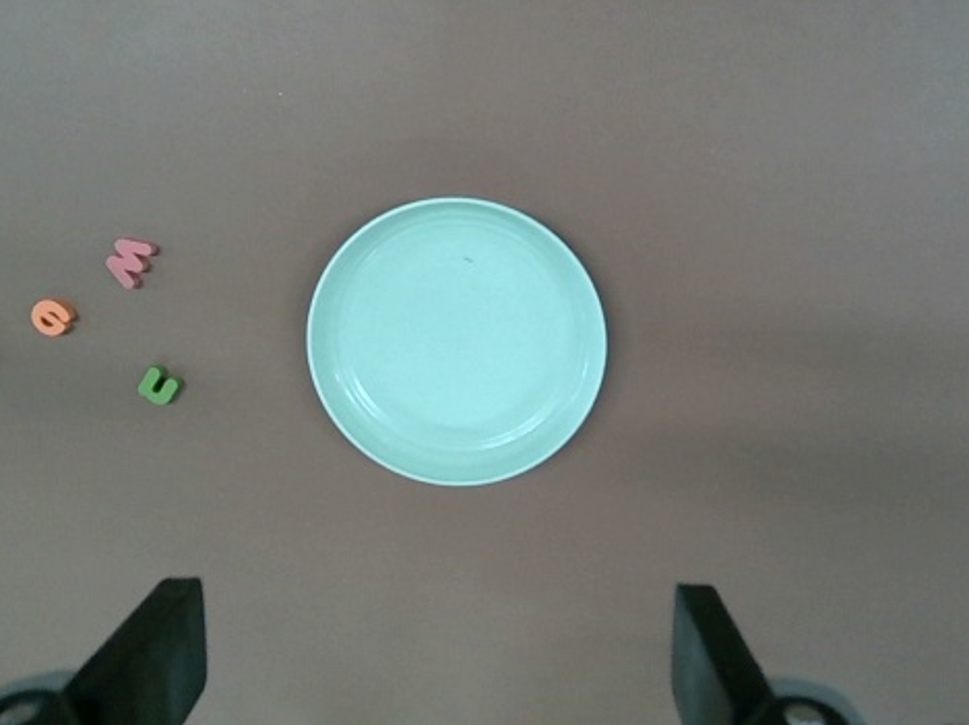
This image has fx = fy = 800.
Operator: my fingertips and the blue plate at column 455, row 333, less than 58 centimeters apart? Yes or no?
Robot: Yes
